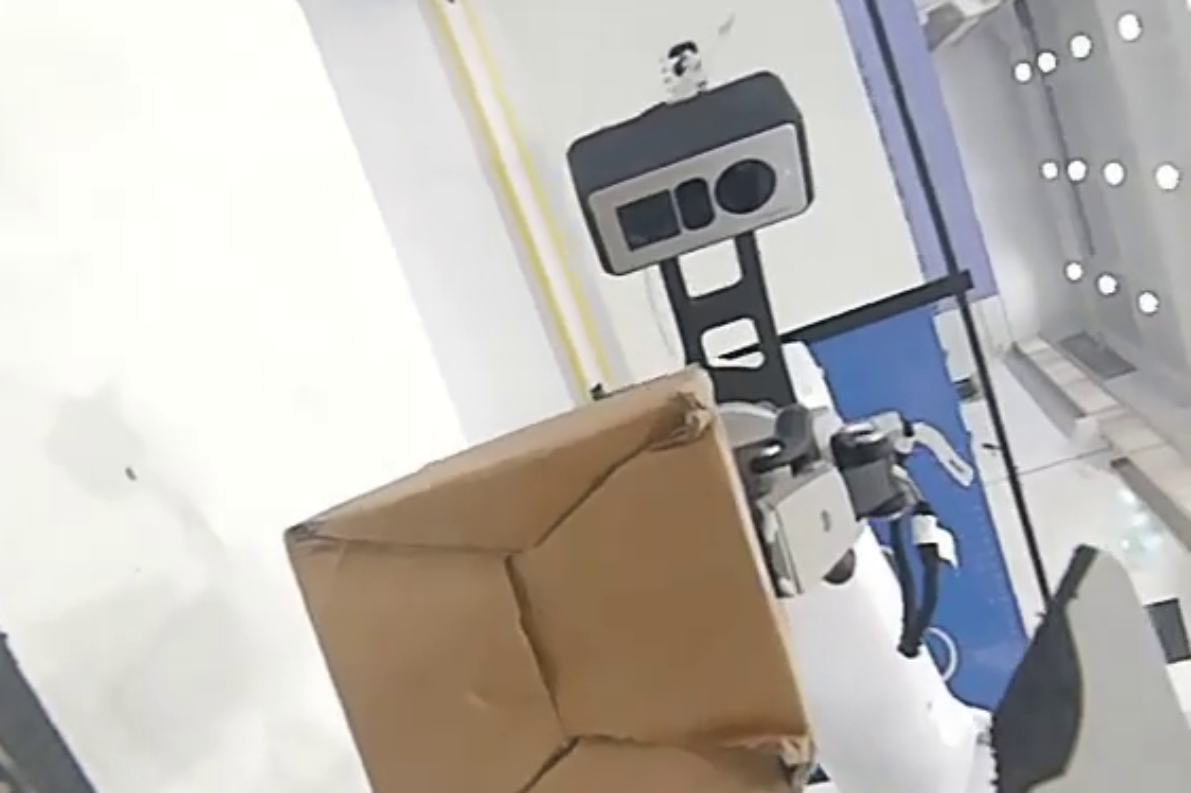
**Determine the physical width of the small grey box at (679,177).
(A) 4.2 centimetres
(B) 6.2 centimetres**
(A) 4.2 centimetres

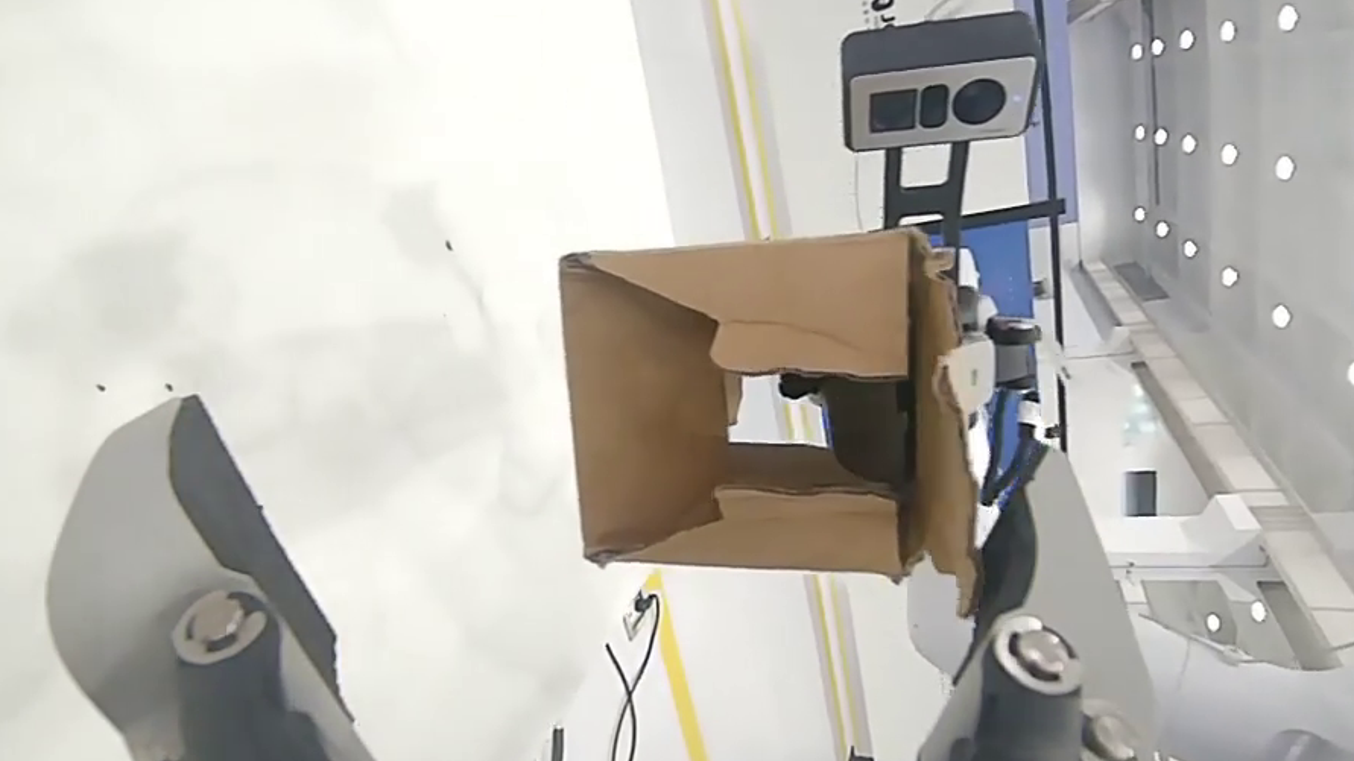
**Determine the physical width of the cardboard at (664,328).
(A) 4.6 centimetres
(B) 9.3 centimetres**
(B) 9.3 centimetres

